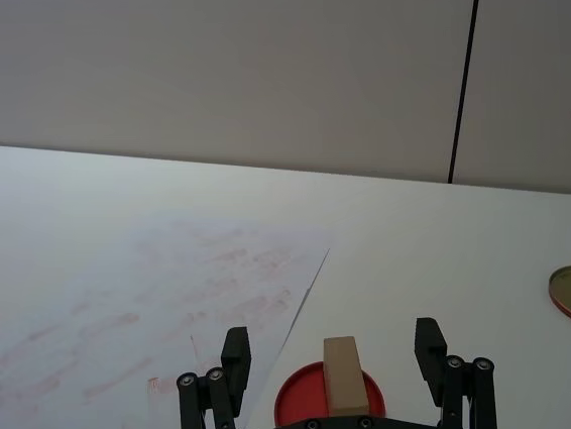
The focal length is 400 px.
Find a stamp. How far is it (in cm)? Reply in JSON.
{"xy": [343, 372], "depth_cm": 21.1}
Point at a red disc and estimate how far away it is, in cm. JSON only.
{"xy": [304, 395], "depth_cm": 24.2}
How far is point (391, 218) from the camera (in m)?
0.393
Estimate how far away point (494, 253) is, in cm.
34.4
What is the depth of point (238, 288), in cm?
32.8
